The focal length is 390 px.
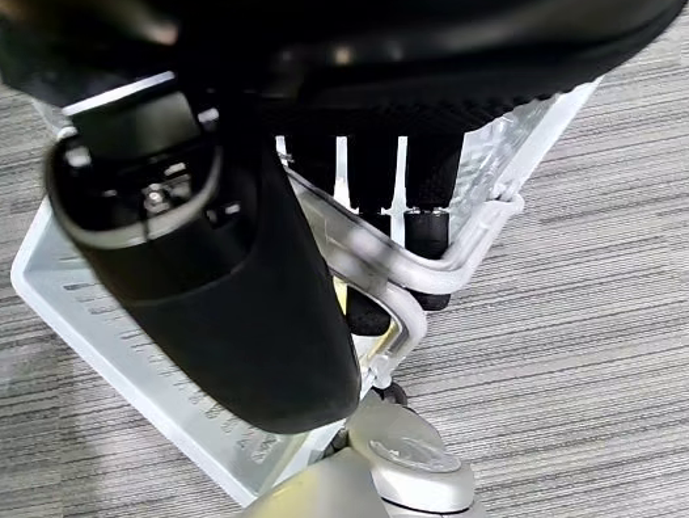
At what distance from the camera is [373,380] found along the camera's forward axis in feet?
0.621

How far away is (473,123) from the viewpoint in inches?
2.81

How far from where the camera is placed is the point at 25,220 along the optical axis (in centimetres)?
69.0

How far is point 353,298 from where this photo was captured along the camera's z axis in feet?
0.393

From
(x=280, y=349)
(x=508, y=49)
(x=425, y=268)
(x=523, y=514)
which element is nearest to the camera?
(x=508, y=49)

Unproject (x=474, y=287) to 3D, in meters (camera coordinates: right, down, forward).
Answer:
(0.202, 0.045, 0.614)

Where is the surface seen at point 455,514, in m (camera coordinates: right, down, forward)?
(0.065, 0.151, 0.232)

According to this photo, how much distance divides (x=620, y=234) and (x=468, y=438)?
39.5 cm

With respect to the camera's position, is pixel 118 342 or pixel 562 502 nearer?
pixel 118 342

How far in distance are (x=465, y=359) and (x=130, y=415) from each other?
0.516m

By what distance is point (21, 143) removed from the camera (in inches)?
28.75

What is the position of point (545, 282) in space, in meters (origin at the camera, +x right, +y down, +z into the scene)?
(0.310, 0.036, 0.610)

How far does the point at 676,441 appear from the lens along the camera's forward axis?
54.4 cm

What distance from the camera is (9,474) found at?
591mm

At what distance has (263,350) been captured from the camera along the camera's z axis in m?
0.071

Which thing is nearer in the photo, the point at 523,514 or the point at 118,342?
the point at 118,342

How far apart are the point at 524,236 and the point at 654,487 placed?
385 mm

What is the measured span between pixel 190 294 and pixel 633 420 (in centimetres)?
69.3

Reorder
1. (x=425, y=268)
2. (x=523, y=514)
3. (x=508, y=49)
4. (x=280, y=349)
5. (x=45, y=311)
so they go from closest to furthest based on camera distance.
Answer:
(x=508, y=49)
(x=280, y=349)
(x=425, y=268)
(x=45, y=311)
(x=523, y=514)

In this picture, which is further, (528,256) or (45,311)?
(528,256)

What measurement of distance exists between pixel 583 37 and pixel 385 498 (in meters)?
0.258

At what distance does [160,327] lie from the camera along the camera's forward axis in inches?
2.50

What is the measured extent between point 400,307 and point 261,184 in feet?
0.221
